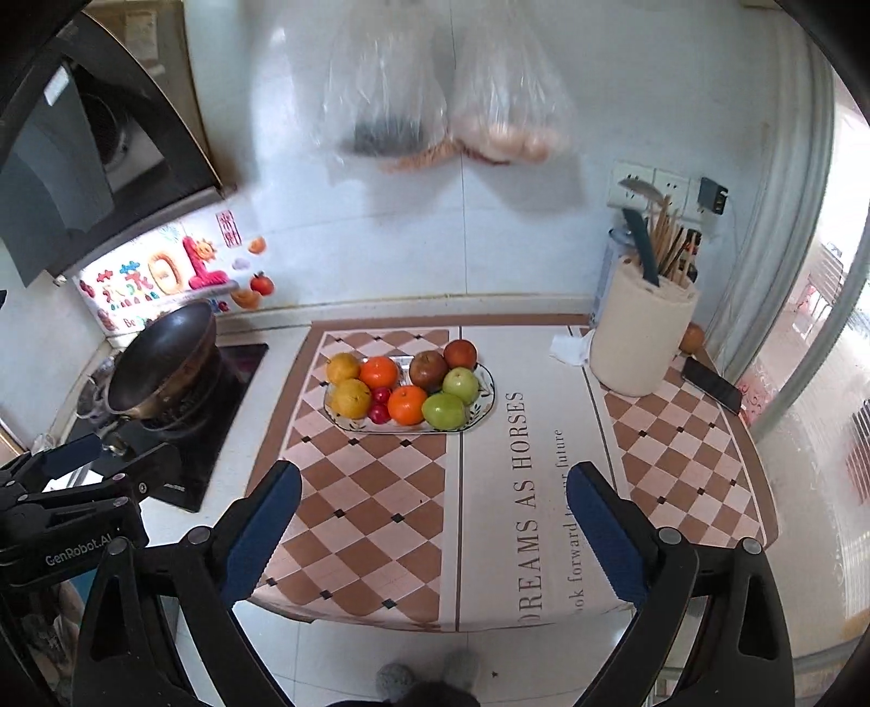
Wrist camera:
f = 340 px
<question>Distance of the fruit plate at pixel 482,406 relative to the orange at pixel 406,401? (in inches) Return JSON.</question>
<answer>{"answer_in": 4.7}</answer>
<question>Checking: how far is the dark stove at pixel 197,426 from my camera right now? (in inches) Return JSON.</question>
<answer>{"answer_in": 21.2}</answer>
<question>Find the true width of the orange at pixel 406,401. (in inches) Return JSON.</question>
<answer>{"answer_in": 2.0}</answer>
